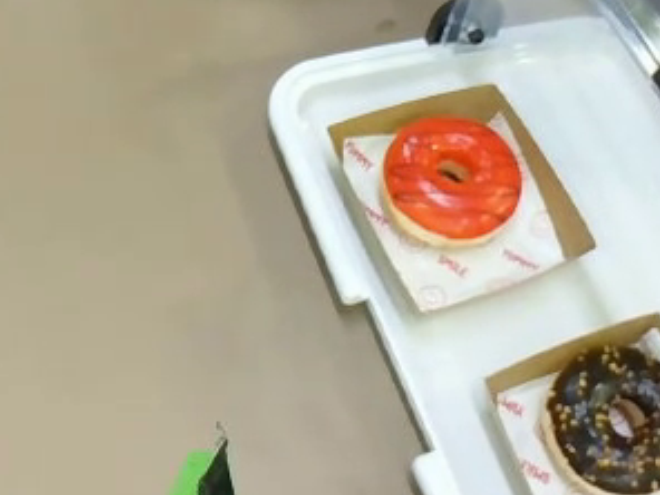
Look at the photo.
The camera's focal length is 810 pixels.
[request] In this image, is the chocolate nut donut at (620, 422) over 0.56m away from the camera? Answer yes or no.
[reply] no
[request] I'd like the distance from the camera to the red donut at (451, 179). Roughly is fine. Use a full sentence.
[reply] The distance between the lens and the red donut at (451, 179) is 0.50m.
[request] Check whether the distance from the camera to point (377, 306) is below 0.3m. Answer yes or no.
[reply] no
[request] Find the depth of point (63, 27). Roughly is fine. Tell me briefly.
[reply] Looking through the camera, point (63, 27) is about 0.58m away.
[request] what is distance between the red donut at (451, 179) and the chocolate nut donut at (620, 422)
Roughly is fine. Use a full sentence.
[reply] The chocolate nut donut at (620, 422) lies at a distance from the red donut at (451, 179) of about 0.18m.
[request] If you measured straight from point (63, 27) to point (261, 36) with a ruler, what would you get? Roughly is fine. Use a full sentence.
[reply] The actual distance between point (63, 27) and point (261, 36) is close to 0.15m.
